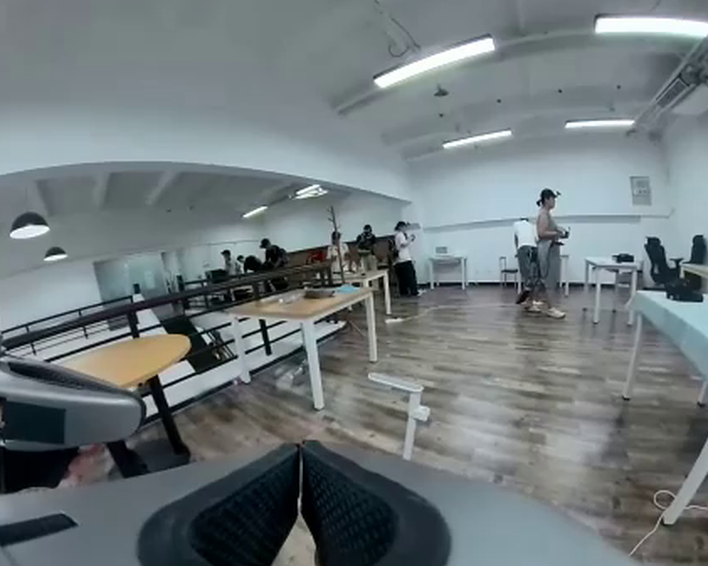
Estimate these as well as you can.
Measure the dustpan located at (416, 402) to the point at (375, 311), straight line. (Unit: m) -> 3.95
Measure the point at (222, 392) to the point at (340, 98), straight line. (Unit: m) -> 4.42
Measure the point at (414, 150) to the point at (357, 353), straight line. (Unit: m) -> 5.07
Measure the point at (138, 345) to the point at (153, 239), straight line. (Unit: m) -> 5.79
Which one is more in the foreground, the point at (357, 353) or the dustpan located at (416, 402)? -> dustpan located at (416, 402)
